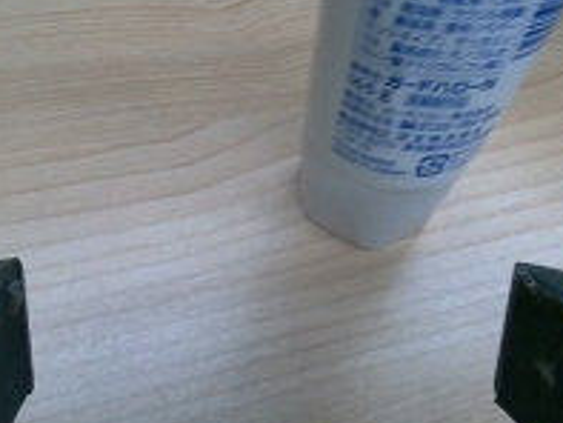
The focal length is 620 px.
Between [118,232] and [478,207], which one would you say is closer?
[118,232]

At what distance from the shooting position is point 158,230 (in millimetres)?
155

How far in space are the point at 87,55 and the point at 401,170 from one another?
0.107m

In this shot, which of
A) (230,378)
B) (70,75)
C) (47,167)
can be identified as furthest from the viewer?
(70,75)

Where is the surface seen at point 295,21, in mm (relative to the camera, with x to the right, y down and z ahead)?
(4, -61, 208)

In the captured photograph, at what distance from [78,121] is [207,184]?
4.2 cm

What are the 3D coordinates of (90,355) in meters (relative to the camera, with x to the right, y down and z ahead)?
(-0.043, 0.032, 0.133)

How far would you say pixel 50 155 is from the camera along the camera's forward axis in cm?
16.4

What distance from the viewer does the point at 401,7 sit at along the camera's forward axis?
0.105m

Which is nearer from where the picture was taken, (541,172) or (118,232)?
(118,232)

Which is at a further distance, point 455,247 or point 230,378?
point 455,247

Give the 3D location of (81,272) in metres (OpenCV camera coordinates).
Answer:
(-0.048, 0.015, 0.145)

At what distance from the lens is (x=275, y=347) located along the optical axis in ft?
0.462

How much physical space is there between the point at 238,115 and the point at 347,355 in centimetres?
7.7

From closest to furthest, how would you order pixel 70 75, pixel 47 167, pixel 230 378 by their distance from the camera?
pixel 230 378 < pixel 47 167 < pixel 70 75

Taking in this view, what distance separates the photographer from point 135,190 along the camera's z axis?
16.1cm

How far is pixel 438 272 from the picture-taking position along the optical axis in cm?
15.9

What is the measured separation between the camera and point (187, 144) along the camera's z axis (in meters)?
0.172

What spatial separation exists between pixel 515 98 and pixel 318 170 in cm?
8.5

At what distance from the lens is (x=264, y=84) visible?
189 mm

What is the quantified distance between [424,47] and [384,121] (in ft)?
0.058

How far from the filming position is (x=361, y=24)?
0.111 m

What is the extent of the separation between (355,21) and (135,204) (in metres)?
0.075
